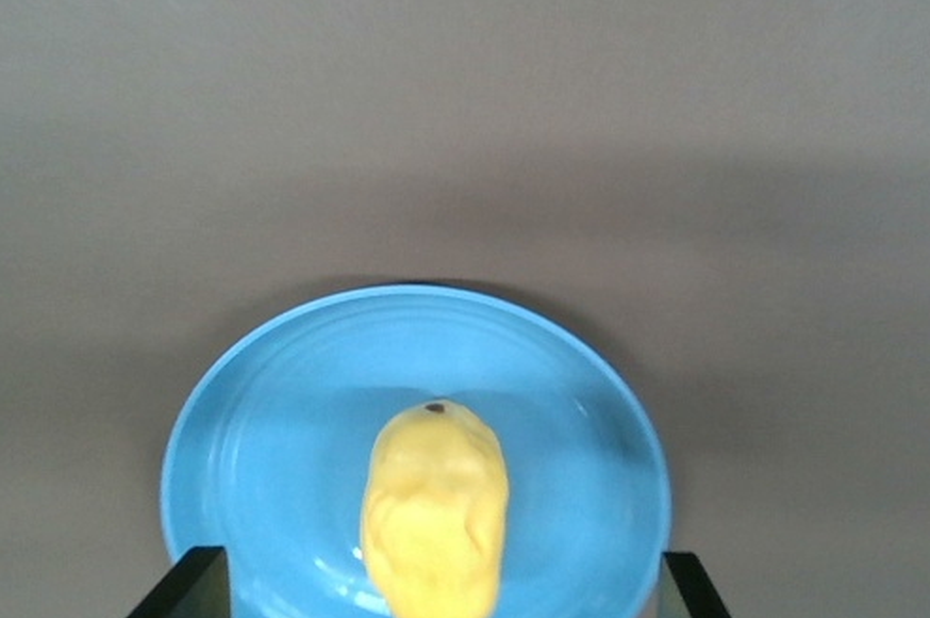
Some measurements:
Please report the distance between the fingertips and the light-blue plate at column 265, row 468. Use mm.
149 mm.
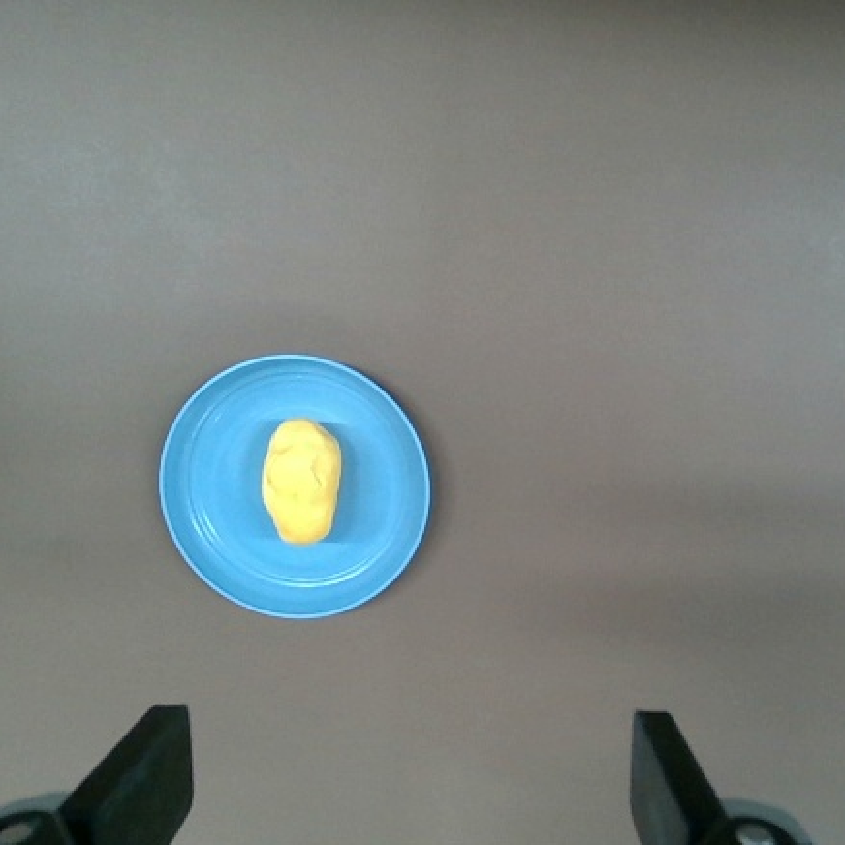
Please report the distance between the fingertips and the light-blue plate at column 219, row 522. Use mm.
438 mm.
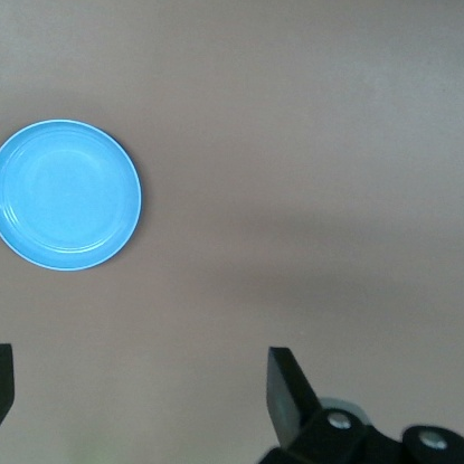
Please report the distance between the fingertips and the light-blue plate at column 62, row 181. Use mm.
427 mm.
